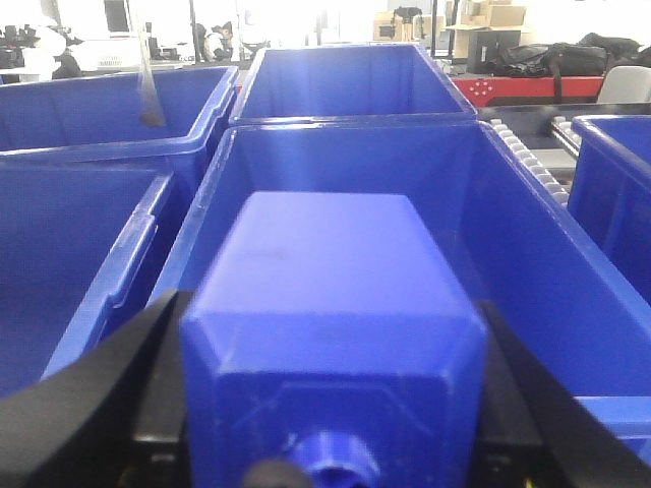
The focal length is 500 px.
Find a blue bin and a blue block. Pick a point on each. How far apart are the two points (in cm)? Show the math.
Blue bin: at (331, 83), depth: about 108.9 cm
Blue block: at (333, 330), depth: about 7.0 cm
Gap across the image: about 31.6 cm
Depth gap = 108.9 - 7.0 = 101.9 cm
Total distance = sqrt(gap across the image^2 + depth gap^2) = sqrt(31.6^2 + 101.9^2) = 106.7 cm
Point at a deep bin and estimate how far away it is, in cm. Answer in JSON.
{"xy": [82, 119], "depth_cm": 86.9}
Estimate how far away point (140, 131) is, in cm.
87.6
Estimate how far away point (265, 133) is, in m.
0.66
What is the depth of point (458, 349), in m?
0.07
